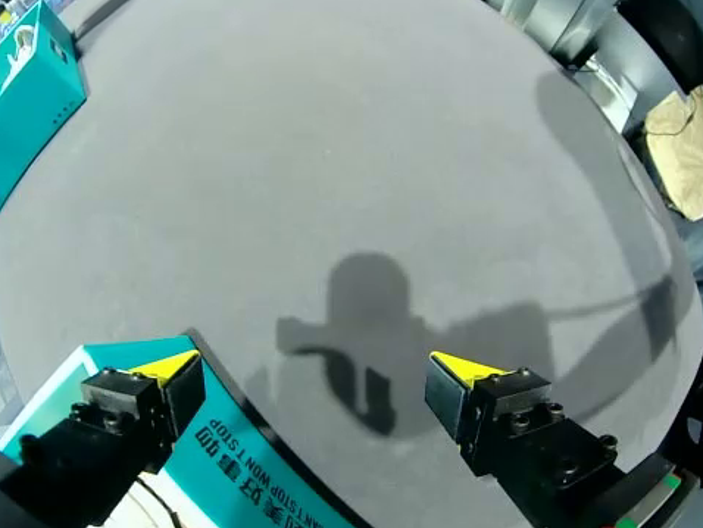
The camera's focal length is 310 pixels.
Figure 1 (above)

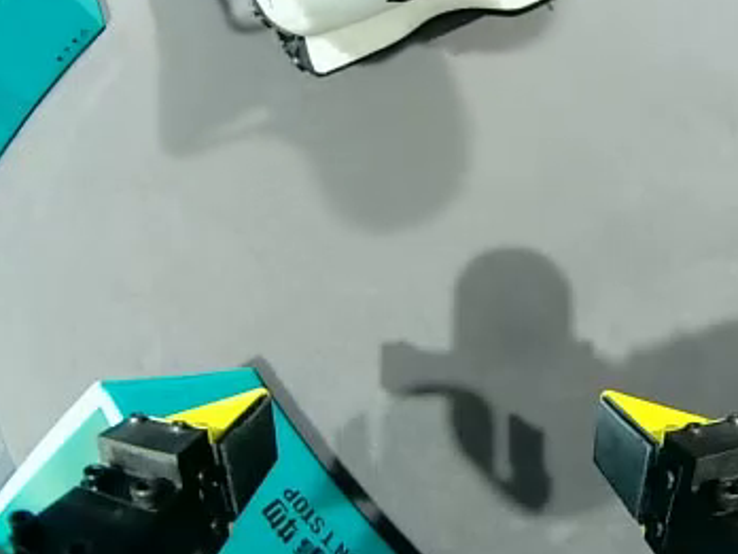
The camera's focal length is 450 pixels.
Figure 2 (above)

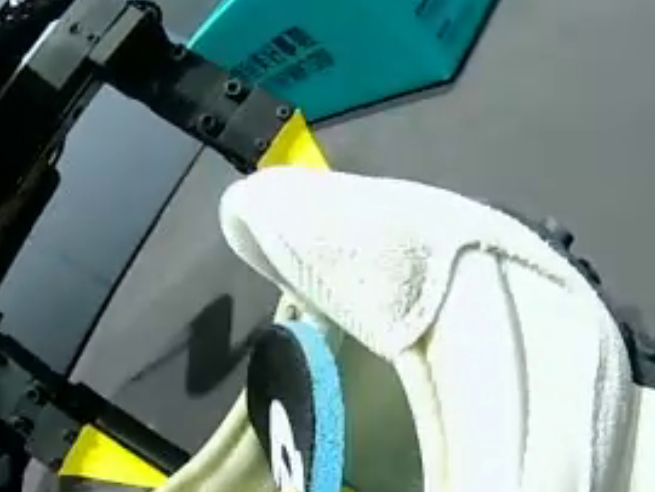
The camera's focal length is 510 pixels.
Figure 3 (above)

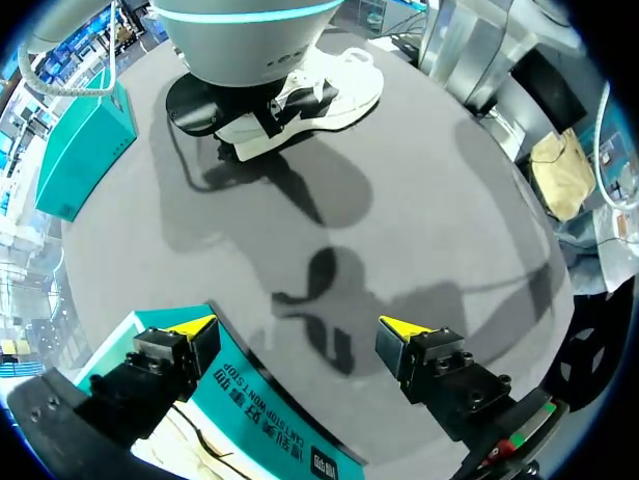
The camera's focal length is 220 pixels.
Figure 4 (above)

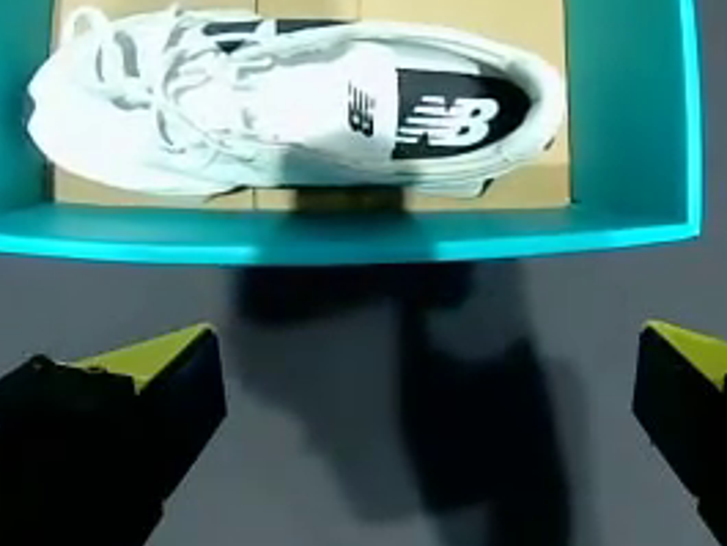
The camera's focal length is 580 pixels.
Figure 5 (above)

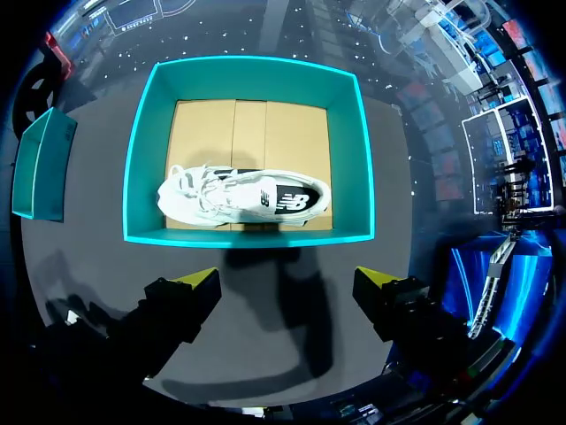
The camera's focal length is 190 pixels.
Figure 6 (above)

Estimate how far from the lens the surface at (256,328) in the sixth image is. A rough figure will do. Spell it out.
thirty-five centimetres
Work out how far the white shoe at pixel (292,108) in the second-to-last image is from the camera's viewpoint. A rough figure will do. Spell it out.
twenty-six centimetres
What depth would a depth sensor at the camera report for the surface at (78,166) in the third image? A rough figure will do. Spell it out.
two hundred twenty-three centimetres
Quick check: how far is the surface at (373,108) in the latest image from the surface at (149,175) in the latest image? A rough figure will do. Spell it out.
fifty-seven centimetres
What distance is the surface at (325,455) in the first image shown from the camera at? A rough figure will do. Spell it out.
twenty-five centimetres
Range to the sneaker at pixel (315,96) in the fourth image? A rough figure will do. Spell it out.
twenty-six centimetres
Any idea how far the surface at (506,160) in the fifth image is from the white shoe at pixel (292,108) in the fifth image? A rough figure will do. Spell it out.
ten centimetres
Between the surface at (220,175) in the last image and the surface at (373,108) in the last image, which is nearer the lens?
the surface at (220,175) in the last image
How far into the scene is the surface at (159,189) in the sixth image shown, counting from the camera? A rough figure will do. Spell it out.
twenty-six centimetres
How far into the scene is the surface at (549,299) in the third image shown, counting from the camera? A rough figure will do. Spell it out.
nine centimetres
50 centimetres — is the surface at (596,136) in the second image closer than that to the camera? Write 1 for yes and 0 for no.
1
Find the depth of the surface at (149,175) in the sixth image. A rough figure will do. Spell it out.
twenty-six centimetres
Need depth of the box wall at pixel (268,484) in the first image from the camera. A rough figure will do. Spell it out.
nineteen centimetres
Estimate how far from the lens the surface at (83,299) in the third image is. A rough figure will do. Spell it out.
two hundred twenty-seven centimetres
